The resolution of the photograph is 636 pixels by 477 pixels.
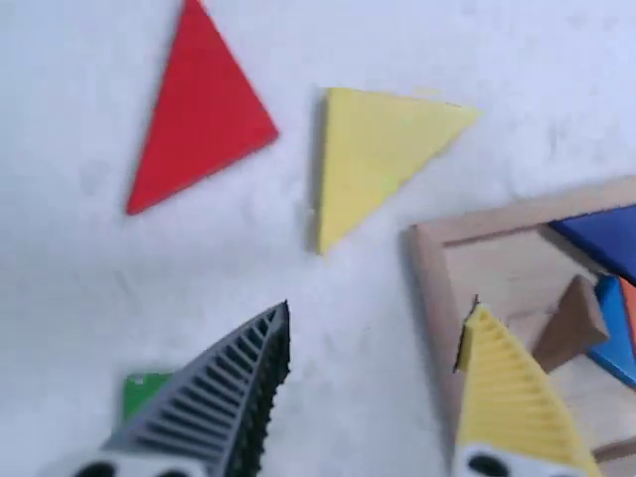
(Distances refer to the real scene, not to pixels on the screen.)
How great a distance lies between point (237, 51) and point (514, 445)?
0.168m

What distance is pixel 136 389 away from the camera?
0.163 m

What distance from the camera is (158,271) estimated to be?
6.81 inches

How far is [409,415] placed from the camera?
0.183 metres

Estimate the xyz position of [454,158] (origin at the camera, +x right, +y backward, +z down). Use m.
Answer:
(0.059, -0.194, -0.035)

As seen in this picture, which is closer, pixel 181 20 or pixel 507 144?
pixel 181 20

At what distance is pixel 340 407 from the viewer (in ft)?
0.588

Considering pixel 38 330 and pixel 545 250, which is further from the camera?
pixel 545 250

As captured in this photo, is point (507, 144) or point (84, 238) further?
point (507, 144)

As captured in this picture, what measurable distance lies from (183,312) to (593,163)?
18.9cm

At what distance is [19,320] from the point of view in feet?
0.542

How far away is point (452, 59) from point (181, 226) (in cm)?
13.5

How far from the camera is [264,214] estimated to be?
18.0 centimetres

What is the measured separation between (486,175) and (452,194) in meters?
0.018

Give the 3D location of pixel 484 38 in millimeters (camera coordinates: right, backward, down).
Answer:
(73, -199, -89)

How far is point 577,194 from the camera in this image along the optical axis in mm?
193

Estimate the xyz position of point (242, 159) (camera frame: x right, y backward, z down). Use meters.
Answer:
(-0.030, -0.180, -0.032)

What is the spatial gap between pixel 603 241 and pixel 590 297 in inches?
1.00

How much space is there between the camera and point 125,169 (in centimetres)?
17.4

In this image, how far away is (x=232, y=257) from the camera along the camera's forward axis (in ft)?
0.581

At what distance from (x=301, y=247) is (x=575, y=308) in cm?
11.6
